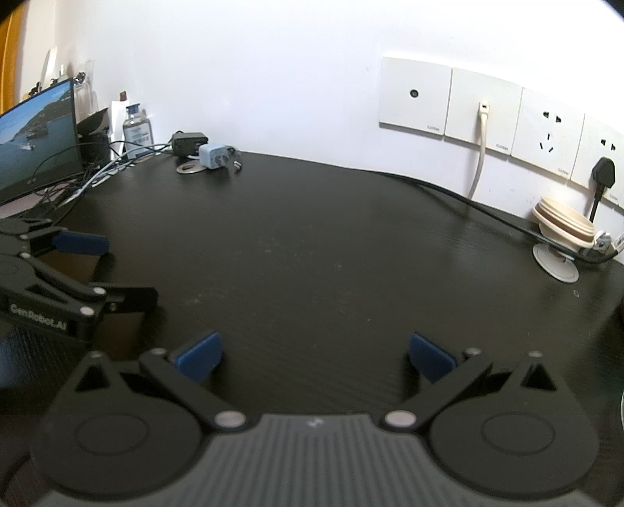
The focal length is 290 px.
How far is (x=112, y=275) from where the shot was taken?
0.665ft

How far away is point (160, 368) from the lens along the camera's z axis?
6.9 cm

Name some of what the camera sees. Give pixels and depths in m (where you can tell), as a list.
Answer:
- wall sockets (488,113): 0.240 m
- black adapter (190,142): 0.415 m
- light blue charger (213,156): 0.362 m
- black desk (312,254): 0.226 m
- lit monitor (35,133)
- small bottle (137,127): 0.528 m

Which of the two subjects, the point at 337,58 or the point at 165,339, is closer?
the point at 165,339

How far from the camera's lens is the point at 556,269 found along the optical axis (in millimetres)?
204

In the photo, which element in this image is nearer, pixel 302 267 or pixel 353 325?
pixel 353 325

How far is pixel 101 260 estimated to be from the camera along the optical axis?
8.62 inches

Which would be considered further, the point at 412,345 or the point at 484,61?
the point at 484,61

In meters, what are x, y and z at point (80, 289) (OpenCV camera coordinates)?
(-0.125, 0.012, 0.118)

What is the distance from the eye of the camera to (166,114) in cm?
51.9

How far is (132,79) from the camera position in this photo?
0.506 m

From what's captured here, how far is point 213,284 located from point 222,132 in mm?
391

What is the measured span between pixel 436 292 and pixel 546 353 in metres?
0.095

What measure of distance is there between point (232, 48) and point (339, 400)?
1.664ft

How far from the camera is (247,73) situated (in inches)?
15.09

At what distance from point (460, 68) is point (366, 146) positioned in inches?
6.66

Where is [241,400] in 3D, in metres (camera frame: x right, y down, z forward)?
(-0.036, 0.067, 0.130)

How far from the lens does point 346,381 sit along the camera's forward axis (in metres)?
0.141
